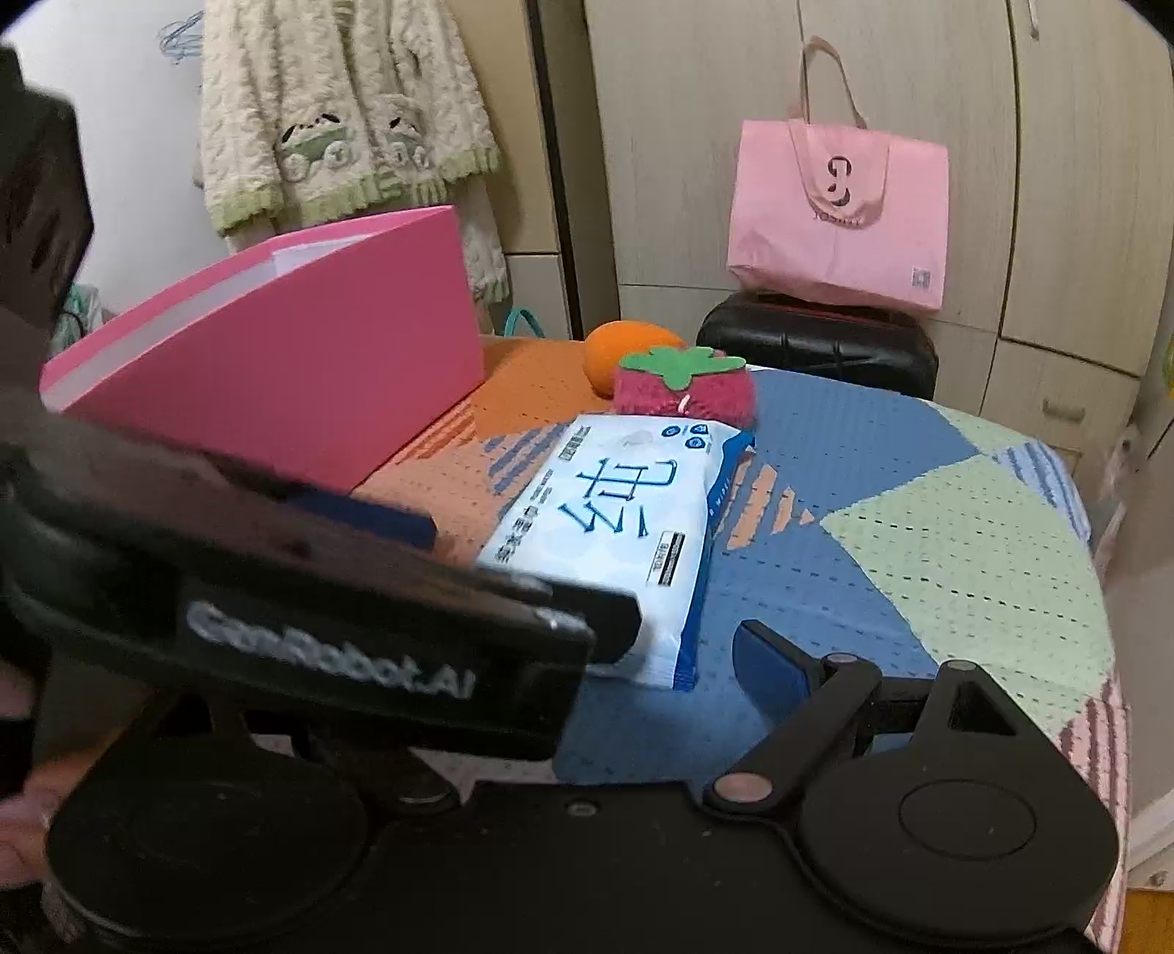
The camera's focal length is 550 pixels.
If an object at the centre and the pink tote bag at (841, 213) were listed from left to right, would the pink tote bag at (841, 213) be listed after or before the centre object?
Answer:
after
For a person standing where the camera is and facing the same way, which hand, left or right, is farther from the black suitcase at (862, 346)?
Answer:
left
